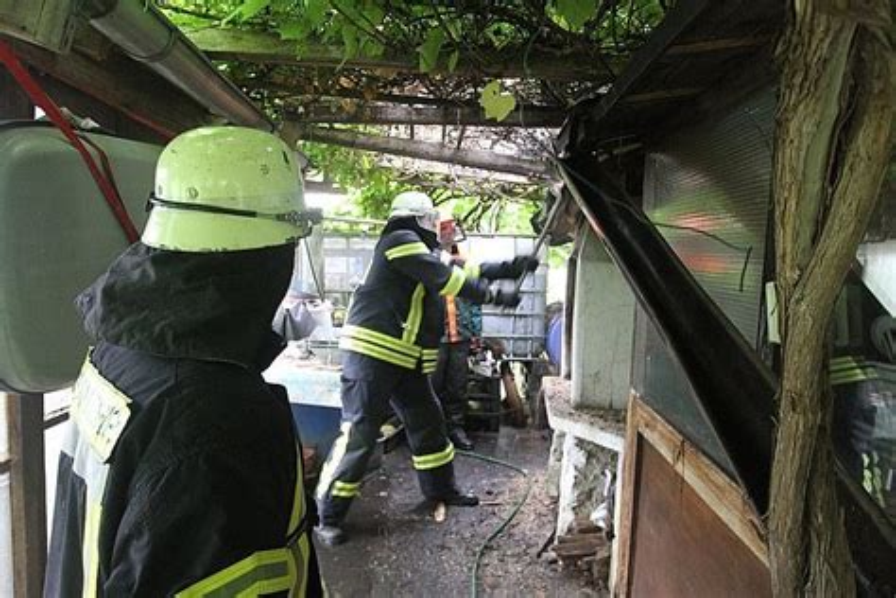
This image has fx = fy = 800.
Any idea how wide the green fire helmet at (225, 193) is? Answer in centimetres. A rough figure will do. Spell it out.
twenty-five centimetres
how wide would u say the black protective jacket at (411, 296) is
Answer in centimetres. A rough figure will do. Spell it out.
fifty-nine centimetres
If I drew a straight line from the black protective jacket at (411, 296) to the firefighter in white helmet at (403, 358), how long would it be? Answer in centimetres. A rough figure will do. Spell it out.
twenty-nine centimetres
